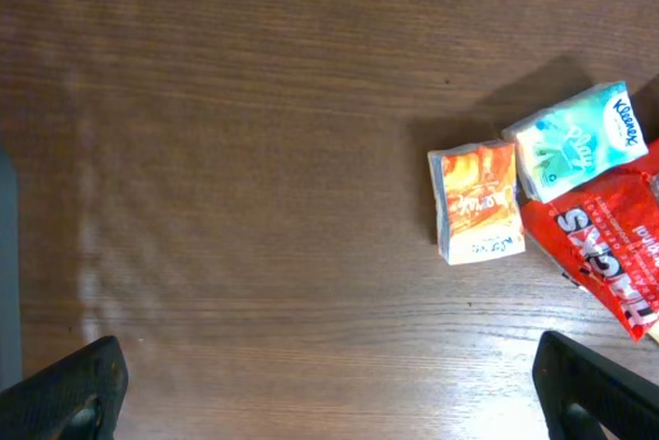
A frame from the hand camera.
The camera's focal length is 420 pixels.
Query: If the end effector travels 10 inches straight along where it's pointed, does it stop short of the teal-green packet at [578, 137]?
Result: no
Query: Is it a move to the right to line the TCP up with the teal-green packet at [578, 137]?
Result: yes
